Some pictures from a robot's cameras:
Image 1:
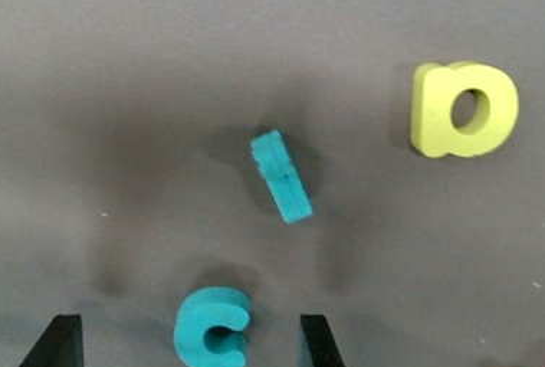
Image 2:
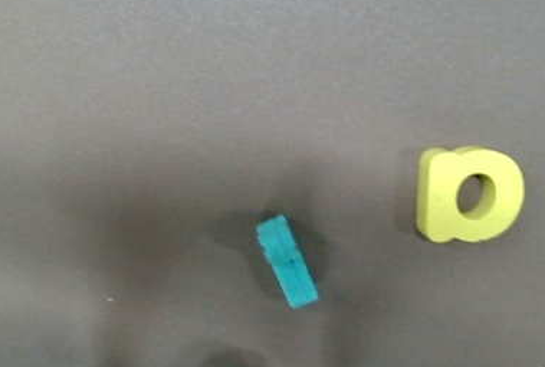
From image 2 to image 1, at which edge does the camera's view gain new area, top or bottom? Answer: bottom
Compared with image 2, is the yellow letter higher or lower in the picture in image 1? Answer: higher
